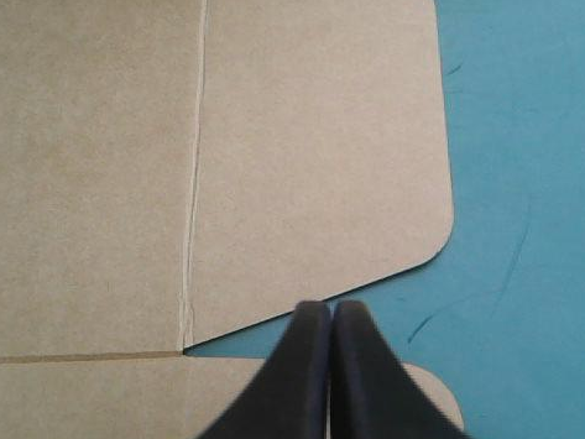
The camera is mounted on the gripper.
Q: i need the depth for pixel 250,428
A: about 7.7 centimetres
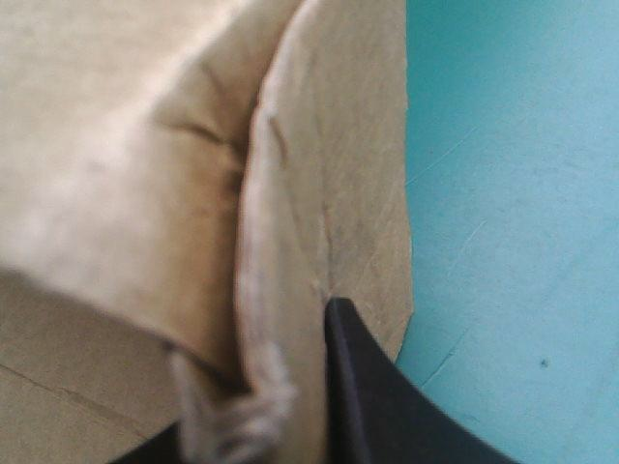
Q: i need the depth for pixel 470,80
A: about 25.6 centimetres
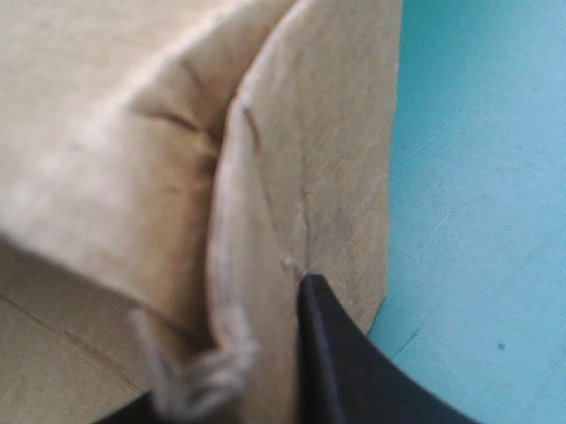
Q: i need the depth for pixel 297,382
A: about 8.6 centimetres
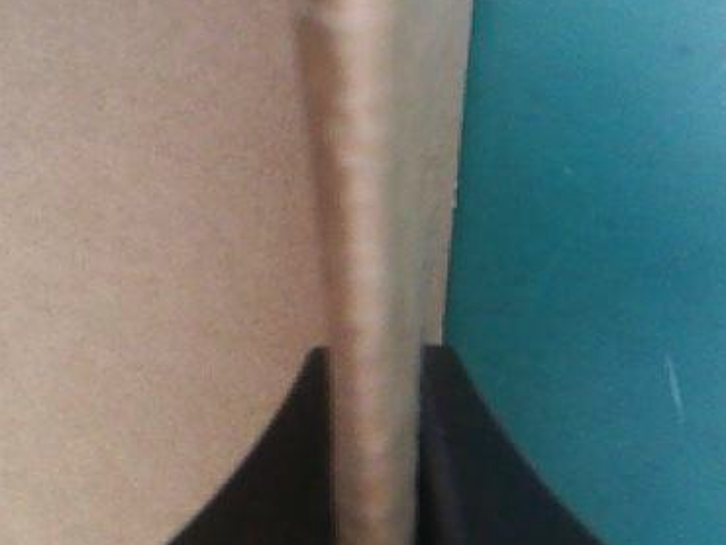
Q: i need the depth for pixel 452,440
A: about 9.6 centimetres
